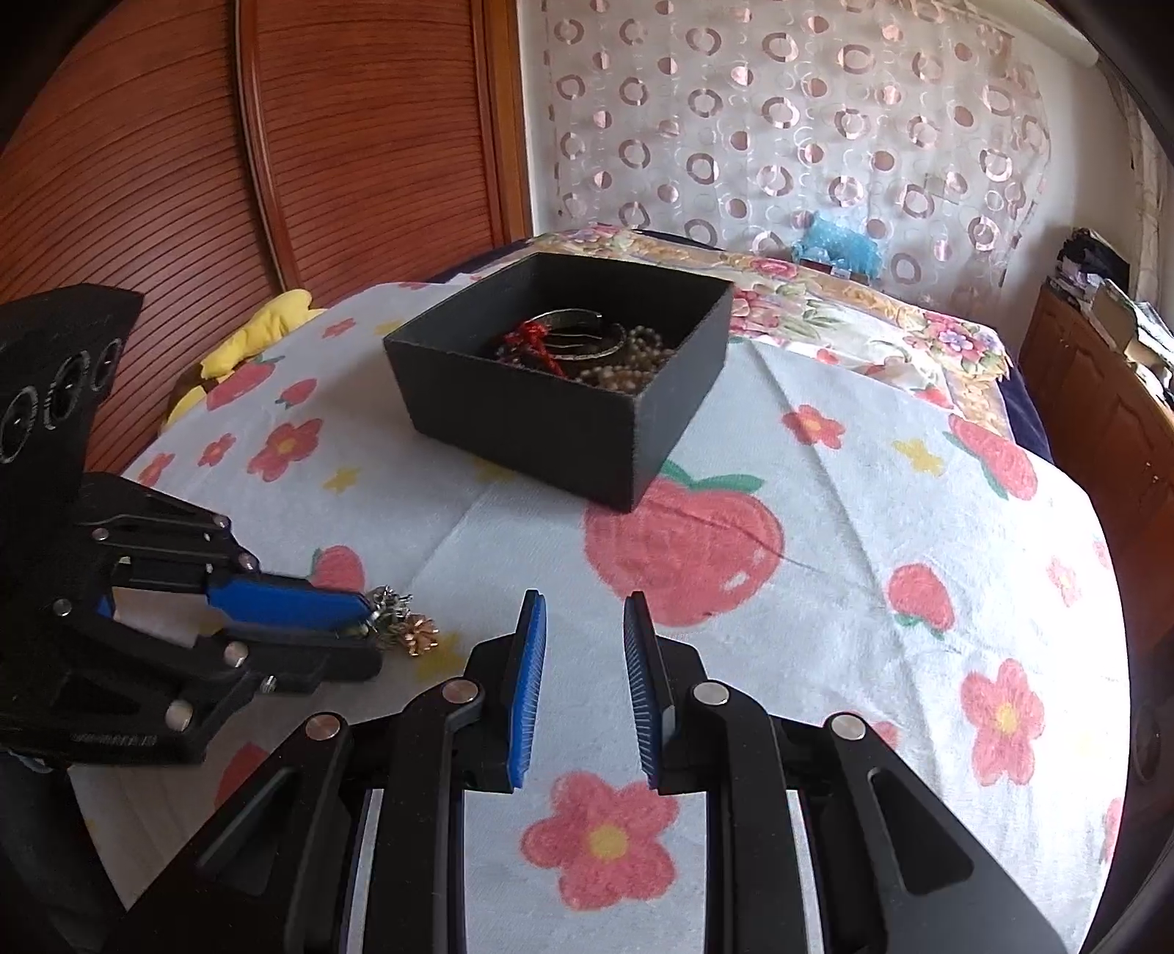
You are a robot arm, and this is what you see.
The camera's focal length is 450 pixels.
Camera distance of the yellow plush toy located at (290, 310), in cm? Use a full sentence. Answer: From where the picture was taken, the yellow plush toy located at (290, 310) is about 51.9 centimeters away.
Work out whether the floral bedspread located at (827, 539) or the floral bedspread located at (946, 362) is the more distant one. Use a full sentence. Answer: Of the floral bedspread located at (827, 539) and the floral bedspread located at (946, 362), the one with the larger depth is the floral bedspread located at (946, 362).
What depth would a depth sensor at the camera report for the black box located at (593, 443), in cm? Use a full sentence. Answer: From the viewpoint of this photo, the black box located at (593, 443) is 16.0 centimeters away.
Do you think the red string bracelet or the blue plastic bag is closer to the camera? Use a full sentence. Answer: The red string bracelet and the blue plastic bag differ in depth, and the closer of them is the red string bracelet.
